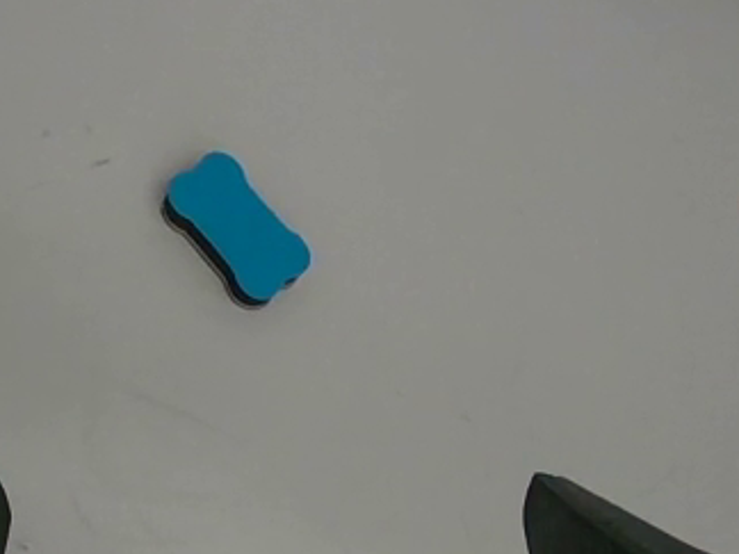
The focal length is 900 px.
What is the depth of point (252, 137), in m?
0.45
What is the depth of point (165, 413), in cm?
40.2
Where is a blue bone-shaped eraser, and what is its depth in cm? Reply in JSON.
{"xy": [213, 206], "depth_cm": 41.6}
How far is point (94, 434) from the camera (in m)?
0.39
